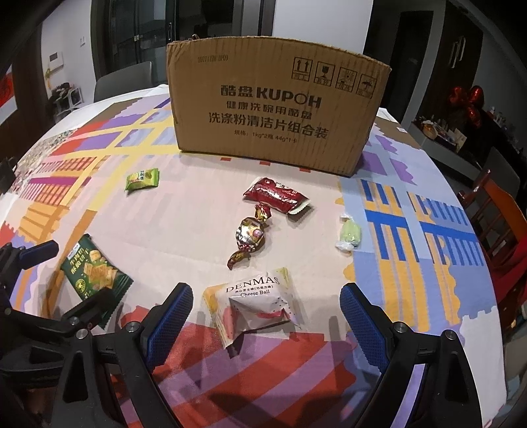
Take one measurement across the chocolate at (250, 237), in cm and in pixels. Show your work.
Physical size ≈ 2.3 cm
Edge pixels: (235, 233), (263, 241)
Apparent size = √((263 - 235)² + (241 - 233)²) = 29 px
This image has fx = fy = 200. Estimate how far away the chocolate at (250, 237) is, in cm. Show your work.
Depth = focal length · physical size / apparent size = 200 · 2.3 / 29 = 15.9 cm
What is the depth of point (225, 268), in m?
0.158
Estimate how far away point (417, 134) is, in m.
1.623
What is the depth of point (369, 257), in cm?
17.3
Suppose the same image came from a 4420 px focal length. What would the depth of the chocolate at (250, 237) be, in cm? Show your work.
Depth = focal length · physical size / apparent size = 4420 · 2.3 / 29 = 350.6 cm
